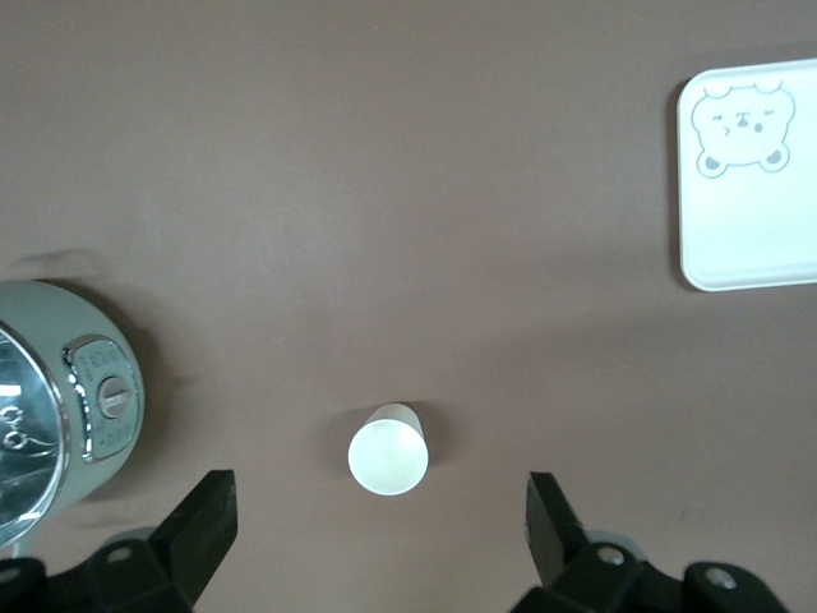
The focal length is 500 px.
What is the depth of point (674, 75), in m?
0.500
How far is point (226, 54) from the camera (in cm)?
51.2
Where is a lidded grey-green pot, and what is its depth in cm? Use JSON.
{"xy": [64, 397], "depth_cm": 43.3}
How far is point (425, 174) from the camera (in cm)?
52.1
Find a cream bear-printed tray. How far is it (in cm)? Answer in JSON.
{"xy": [752, 192], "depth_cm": 51.0}
